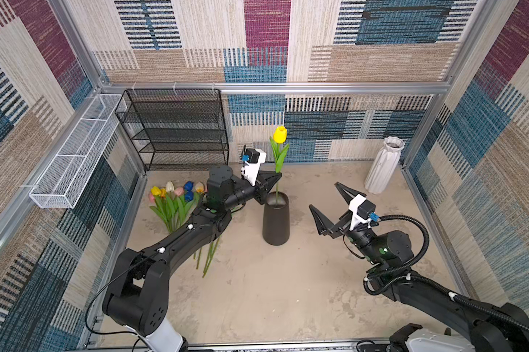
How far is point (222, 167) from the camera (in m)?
0.672
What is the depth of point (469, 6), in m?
0.815
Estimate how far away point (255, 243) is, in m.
0.993
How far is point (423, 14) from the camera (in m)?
0.823
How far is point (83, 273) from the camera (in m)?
0.850
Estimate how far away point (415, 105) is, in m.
1.079
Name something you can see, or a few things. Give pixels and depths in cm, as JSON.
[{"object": "black tapered vase", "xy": [276, 221], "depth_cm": 94.2}, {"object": "white ribbed vase", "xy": [380, 174], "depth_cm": 104.6}, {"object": "black wire shelf rack", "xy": [169, 129], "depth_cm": 112.2}]
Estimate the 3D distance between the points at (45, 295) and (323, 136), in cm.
107.8
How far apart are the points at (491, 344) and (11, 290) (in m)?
0.930
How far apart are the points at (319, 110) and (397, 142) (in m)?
0.313
